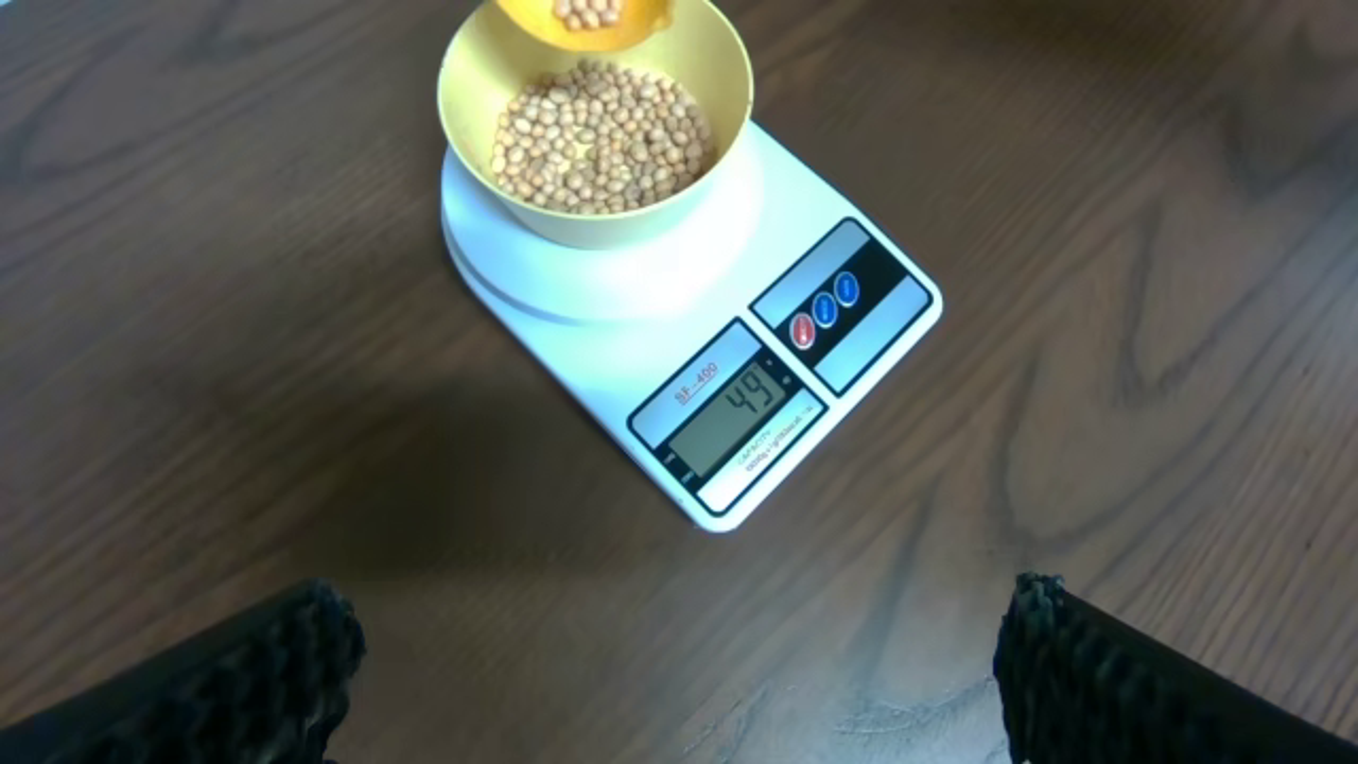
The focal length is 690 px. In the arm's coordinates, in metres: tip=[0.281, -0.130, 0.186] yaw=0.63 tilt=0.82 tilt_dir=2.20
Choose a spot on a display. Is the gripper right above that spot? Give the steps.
Display: pixel (752, 395)
Going straight down, the gripper lands at: (676, 639)
Error right in the picture ≈ 0.030 m
Error up in the picture ≈ 0.096 m
Picture right, in the arm's axes = (cos(yaw), sin(yaw)) = (cos(0.63), sin(0.63)) = (0.808, 0.589)
Picture up, in the arm's axes = (-sin(yaw), cos(yaw)) = (-0.589, 0.808)
Move = error right * picture right + error up * picture up = 0.030 * (0.808, 0.589) + 0.096 * (-0.589, 0.808) = (-0.032, 0.095) m
Goal = tip + move = (0.281, -0.130) + (-0.032, 0.095) = (0.249, -0.035) m
Distance to move = sqrt((-0.032)^2 + 0.095^2) = 0.100 m
Lined up (within 0.02 m)? 0.100 >= 0.02, so no
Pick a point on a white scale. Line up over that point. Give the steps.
White scale: pixel (718, 332)
Going straight down, the gripper lands at: (676, 639)
Error right in the picture ≈ 0.017 m
Error up in the picture ≈ 0.123 m
Picture right, in the arm's axes = (cos(yaw), sin(yaw)) = (cos(0.63), sin(0.63)) = (0.808, 0.589)
Picture up, in the arm's axes = (-sin(yaw), cos(yaw)) = (-0.589, 0.808)
Move = error right * picture right + error up * picture up = 0.017 * (0.808, 0.589) + 0.123 * (-0.589, 0.808) = (-0.059, 0.109) m
Goal = tip + move = (0.281, -0.130) + (-0.059, 0.109) = (0.222, -0.021) m
Distance to move = sqrt((-0.059)^2 + 0.109^2) = 0.124 m
Lined up before the move (within 0.02 m)? 0.124 >= 0.02, so no
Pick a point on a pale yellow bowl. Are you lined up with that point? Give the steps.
Pale yellow bowl: pixel (497, 60)
Going straight down, the gripper lands at: (676, 639)
Error right in the picture ≈ -0.076 m
Error up in the picture ≈ 0.223 m
Picture right, in the arm's axes = (cos(yaw), sin(yaw)) = (cos(0.63), sin(0.63)) = (0.808, 0.589)
Picture up, in the arm's axes = (-sin(yaw), cos(yaw)) = (-0.589, 0.808)
Move = error right * picture right + error up * picture up = -0.076 * (0.808, 0.589) + 0.223 * (-0.589, 0.808) = (-0.193, 0.135) m
Goal = tip + move = (0.281, -0.130) + (-0.193, 0.135) = (0.088, 0.005) m
Distance to move = sqrt((-0.193)^2 + 0.135^2) = 0.236 m
Lined up (within 0.02 m)? 0.236 >= 0.02, so no
